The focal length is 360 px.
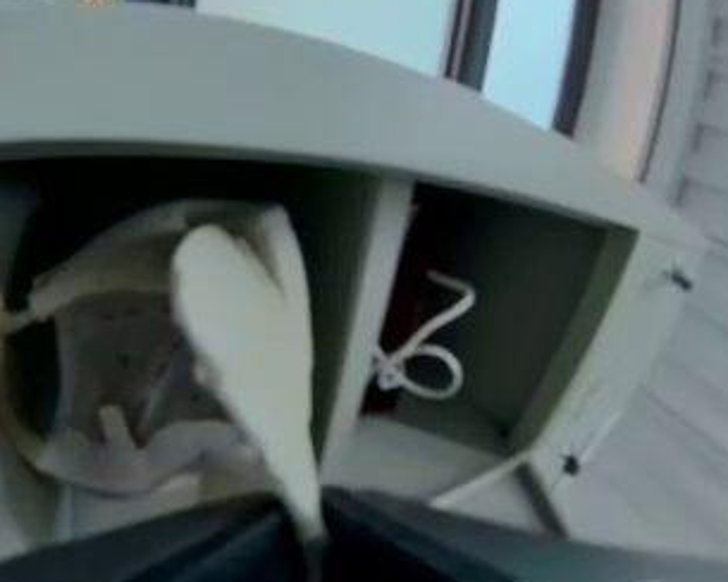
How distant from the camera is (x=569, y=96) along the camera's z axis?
1309mm

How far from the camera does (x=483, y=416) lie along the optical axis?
15.60 inches

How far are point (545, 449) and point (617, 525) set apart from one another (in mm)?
1610

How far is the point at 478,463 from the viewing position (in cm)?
33.2

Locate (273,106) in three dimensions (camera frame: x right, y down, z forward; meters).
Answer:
(-0.021, -0.045, 0.079)

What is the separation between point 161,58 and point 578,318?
1.130 feet

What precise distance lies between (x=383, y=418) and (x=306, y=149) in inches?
13.00

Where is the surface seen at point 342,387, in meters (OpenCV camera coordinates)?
(-0.013, 0.061, 0.222)

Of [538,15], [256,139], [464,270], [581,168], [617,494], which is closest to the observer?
[256,139]

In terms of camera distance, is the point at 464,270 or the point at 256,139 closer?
the point at 256,139

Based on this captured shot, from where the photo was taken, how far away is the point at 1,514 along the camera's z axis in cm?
9.1

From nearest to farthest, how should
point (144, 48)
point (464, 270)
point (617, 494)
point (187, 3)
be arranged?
1. point (144, 48)
2. point (464, 270)
3. point (187, 3)
4. point (617, 494)

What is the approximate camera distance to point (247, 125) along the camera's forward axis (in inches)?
3.05

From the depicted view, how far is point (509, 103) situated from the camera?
46.01 inches

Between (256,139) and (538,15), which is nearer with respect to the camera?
(256,139)

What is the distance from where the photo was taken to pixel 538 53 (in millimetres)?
1161

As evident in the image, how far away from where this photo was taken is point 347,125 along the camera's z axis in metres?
0.09

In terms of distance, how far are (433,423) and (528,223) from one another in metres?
0.23

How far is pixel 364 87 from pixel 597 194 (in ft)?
0.54

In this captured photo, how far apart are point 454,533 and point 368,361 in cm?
15.6

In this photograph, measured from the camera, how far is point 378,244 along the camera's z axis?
0.19 m

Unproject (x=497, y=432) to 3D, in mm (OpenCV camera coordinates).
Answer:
(151, 155, 377)

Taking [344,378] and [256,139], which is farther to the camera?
[344,378]
